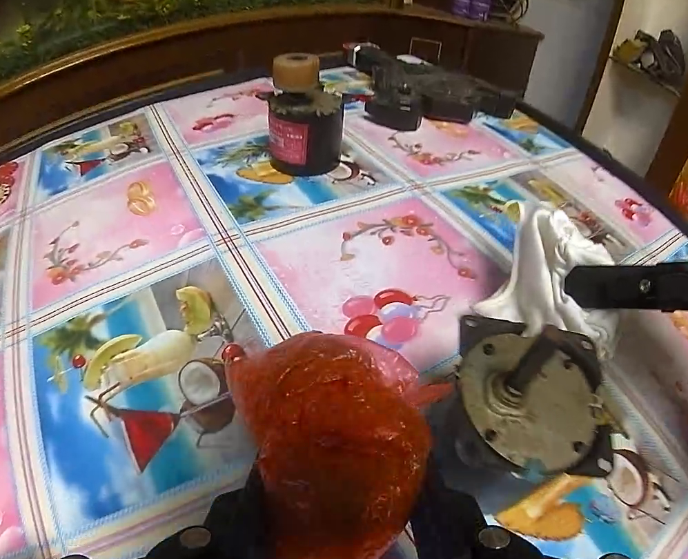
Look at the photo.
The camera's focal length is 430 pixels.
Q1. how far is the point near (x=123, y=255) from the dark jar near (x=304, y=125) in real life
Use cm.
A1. roughly 15.0 centimeters

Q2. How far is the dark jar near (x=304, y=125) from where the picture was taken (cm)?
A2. roughly 28.9 centimeters

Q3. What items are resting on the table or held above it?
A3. Red-orange bag, square metal motor, white cloth, dark bottle, black mechanical parts

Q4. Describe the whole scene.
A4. A gripper holds a red-orange bundle in clear plastic over a table with a colourful cover printed with tropical drinks, balloons and flowers. A square metal motor and a white cloth are on the right, and a dark bottle and black mechanical parts sit further back. Behind the table are brown wooden furniture and a pale wall.

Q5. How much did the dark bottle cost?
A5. The photo can't tell us that.

